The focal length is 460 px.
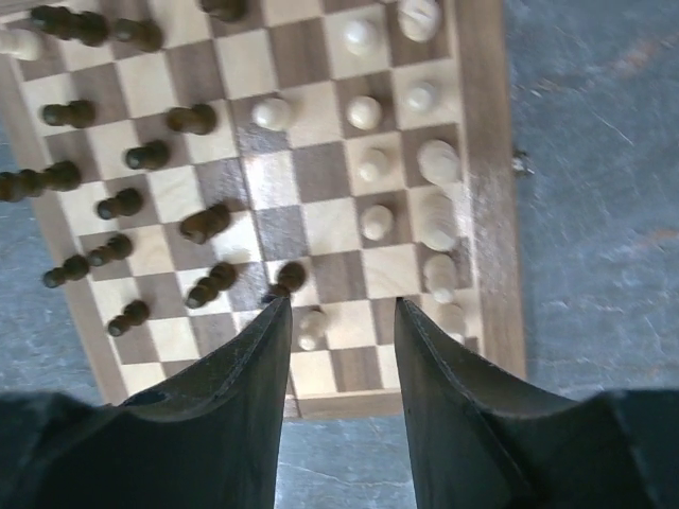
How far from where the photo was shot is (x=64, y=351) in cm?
35.0

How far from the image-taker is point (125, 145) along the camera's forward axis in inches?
10.38

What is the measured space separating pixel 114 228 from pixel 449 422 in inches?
10.47

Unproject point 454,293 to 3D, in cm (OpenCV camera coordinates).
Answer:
(6.6, 2.2, 25.9)

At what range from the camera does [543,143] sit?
0.822 ft

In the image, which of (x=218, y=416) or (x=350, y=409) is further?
(x=350, y=409)

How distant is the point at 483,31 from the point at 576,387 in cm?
22.4

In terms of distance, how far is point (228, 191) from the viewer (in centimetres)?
26.1

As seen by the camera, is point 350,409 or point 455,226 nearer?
point 455,226

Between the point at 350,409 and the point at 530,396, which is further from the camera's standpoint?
the point at 350,409

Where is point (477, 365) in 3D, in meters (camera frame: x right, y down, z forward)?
(0.028, 0.022, 0.090)

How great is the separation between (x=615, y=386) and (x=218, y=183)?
277mm

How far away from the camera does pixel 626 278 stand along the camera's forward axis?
0.872 ft

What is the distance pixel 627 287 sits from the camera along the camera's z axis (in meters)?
0.267

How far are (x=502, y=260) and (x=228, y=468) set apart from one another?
0.211 metres

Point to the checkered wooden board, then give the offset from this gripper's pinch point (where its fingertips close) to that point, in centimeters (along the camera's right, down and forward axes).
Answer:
(482, 159), offset (7.3, -6.7, 8.5)

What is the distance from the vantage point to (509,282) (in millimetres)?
253

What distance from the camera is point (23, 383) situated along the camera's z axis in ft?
1.203
